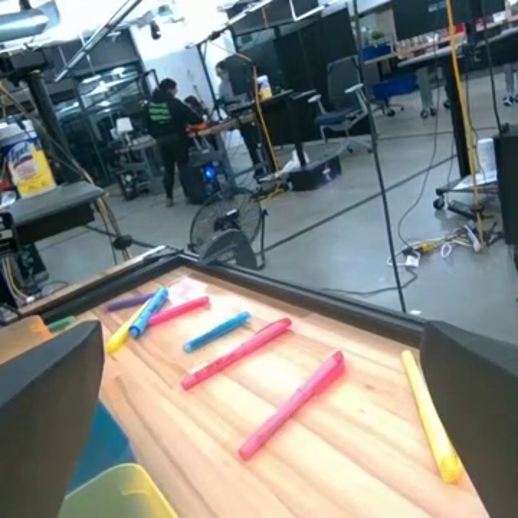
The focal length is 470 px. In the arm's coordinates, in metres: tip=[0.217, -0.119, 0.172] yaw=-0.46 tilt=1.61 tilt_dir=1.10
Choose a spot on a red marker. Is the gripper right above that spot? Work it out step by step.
Red marker: at (330, 371)
Spot straight below the gripper: below the picture
Error right in the picture ≈ 0.034 m
Error up in the picture ≈ 0.259 m
Picture right, in the arm's axes = (cos(yaw), sin(yaw)) = (cos(-0.46), sin(-0.46)) = (0.896, -0.444)
Picture up, in the arm's axes = (-sin(yaw), cos(yaw)) = (0.444, 0.896)
Move = error right · picture right + error up · picture up = 0.034 · (0.896, -0.444) + 0.259 · (0.444, 0.896) = (0.145, 0.217) m
New position = tip + move = (0.217, -0.119) + (0.145, 0.217) = (0.362, 0.098) m
Length of the move = √(0.145² + 0.217²) = 0.261 m
Lined up (within 0.02 m)? 0.261 ≥ 0.02, so no
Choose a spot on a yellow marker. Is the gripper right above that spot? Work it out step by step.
Yellow marker: at (451, 474)
Spot straight below the gripper: below the picture
Error right in the picture ≈ 0.080 m
Error up in the picture ≈ 0.129 m
Picture right, in the arm's axes = (cos(yaw), sin(yaw)) = (cos(-0.46), sin(-0.46)) = (0.896, -0.444)
Picture up, in the arm's axes = (-sin(yaw), cos(yaw)) = (0.444, 0.896)
Move = error right · picture right + error up · picture up = 0.080 · (0.896, -0.444) + 0.129 · (0.444, 0.896) = (0.129, 0.080) m
New position = tip + move = (0.217, -0.119) + (0.129, 0.080) = (0.346, -0.039) m
Length of the move = √(0.129² + 0.080²) = 0.152 m
Lined up (within 0.02 m)? 0.152 ≥ 0.02, so no
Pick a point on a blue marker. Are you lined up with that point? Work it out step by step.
Blue marker: at (241, 318)
Spot straight below the gripper: below the picture
Error right in the picture ≈ -0.041 m
Error up in the picture ≈ 0.404 m
Picture right, in the arm's axes = (cos(yaw), sin(yaw)) = (cos(-0.46), sin(-0.46)) = (0.896, -0.444)
Picture up, in the arm's axes = (-sin(yaw), cos(yaw)) = (0.444, 0.896)
Move = error right · picture right + error up · picture up = -0.041 · (0.896, -0.444) + 0.404 · (0.444, 0.896) = (0.143, 0.380) m
New position = tip + move = (0.217, -0.119) + (0.143, 0.380) = (0.360, 0.261) m
Length of the move = √(0.143² + 0.380²) = 0.406 m
Lined up (within 0.02 m)? 0.406 ≥ 0.02, so no
